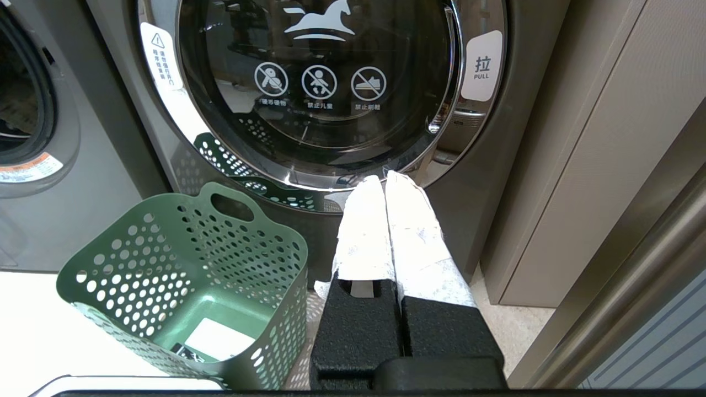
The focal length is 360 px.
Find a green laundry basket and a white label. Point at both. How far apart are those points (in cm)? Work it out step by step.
Green laundry basket: pixel (187, 279), depth ~ 86.3 cm
White label: pixel (483, 47), depth ~ 48.6 cm
Difference across the image ~ 70.0 cm
Depth difference = 86.3 - 48.6 = 37.7 cm
Total distance = sqrt(difference across the image**2 + depth difference**2) = sqrt(70.0**2 + 37.7**2) = 79.5 cm
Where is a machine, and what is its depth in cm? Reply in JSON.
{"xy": [302, 95], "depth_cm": 56.1}
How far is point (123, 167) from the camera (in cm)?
71.9
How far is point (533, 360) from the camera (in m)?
0.402
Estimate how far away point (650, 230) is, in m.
0.231
